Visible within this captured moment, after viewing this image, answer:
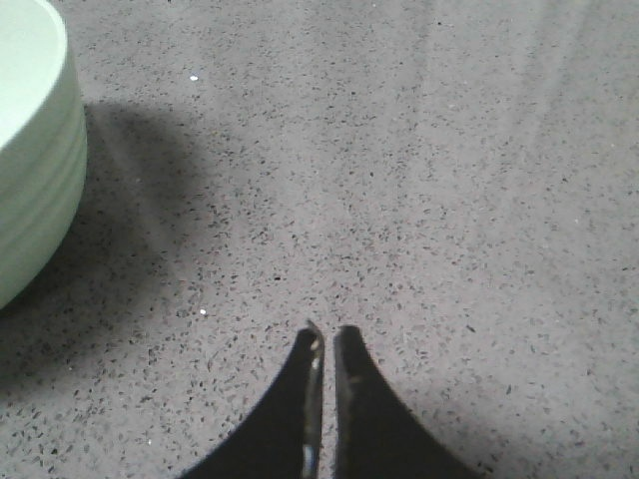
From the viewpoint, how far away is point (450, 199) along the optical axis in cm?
26.2

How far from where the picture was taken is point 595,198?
10.19 inches

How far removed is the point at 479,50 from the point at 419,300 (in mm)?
223

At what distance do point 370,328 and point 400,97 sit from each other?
0.571 ft

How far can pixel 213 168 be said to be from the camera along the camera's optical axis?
11.16 inches

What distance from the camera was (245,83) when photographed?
1.115 ft

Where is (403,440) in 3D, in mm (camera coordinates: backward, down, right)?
(-69, 30, 11)

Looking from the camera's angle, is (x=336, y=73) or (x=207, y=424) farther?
(x=336, y=73)

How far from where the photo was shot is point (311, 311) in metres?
0.219

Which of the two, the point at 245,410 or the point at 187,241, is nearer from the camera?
the point at 245,410

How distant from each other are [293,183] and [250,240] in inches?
1.82

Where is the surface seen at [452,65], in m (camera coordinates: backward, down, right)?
(-0.346, -0.115, 0.091)

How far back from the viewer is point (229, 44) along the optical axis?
37.4cm

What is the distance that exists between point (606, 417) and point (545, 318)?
0.044 metres

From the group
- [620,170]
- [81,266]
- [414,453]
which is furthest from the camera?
[620,170]

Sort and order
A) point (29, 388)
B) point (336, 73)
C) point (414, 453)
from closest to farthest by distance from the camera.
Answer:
point (414, 453)
point (29, 388)
point (336, 73)

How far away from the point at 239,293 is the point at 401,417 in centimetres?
15.9

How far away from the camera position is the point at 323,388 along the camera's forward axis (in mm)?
91

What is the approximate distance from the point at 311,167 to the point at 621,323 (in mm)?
170

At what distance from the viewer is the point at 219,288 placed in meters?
0.228

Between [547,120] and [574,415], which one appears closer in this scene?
[574,415]

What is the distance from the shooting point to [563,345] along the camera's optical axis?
0.205m

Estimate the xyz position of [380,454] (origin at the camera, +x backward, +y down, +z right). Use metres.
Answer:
(-0.066, 0.030, 0.008)
